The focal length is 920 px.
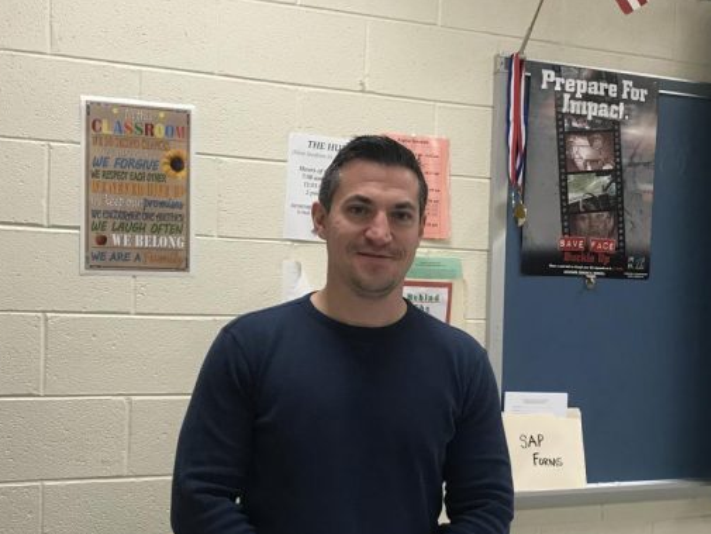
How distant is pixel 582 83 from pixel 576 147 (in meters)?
0.18

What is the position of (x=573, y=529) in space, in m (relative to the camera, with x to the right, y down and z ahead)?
(0.64, 0.77, 2.63)

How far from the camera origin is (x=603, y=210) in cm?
265

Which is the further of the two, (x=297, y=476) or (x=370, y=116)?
(x=370, y=116)

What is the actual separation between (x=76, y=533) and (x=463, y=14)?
1683mm

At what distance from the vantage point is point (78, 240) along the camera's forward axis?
7.27 ft

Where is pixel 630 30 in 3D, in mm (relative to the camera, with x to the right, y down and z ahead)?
(815, -699, 2730)

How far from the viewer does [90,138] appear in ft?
7.31

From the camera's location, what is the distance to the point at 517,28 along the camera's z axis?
2619 mm

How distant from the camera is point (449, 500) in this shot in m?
1.64

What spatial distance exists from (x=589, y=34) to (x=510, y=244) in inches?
26.4

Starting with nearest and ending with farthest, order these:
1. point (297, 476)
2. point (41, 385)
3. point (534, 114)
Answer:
point (297, 476) < point (41, 385) < point (534, 114)

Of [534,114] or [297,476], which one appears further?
[534,114]

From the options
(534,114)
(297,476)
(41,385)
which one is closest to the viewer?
(297,476)

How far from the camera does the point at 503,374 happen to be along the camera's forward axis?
8.41ft

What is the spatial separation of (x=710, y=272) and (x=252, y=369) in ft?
5.81

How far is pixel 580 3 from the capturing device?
8.83 feet

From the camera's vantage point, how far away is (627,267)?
2.68 metres

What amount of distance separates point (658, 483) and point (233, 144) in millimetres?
1589

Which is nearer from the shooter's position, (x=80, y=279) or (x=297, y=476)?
(x=297, y=476)

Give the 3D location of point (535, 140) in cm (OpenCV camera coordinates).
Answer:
(51, -36, 260)

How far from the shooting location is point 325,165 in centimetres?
241

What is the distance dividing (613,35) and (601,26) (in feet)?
0.15
